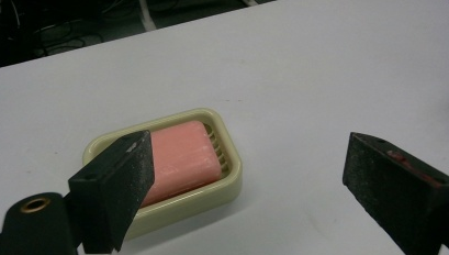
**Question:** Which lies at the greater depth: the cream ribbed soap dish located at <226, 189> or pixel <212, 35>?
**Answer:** pixel <212, 35>

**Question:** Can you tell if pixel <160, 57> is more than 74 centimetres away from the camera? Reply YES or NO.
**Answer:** NO

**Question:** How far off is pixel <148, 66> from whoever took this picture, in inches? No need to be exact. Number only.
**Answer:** 12

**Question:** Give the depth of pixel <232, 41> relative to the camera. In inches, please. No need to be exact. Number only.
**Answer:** 14

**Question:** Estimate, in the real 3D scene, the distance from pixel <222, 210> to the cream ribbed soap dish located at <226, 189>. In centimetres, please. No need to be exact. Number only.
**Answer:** 3

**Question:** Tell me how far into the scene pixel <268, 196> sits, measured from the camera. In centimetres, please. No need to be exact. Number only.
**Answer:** 21

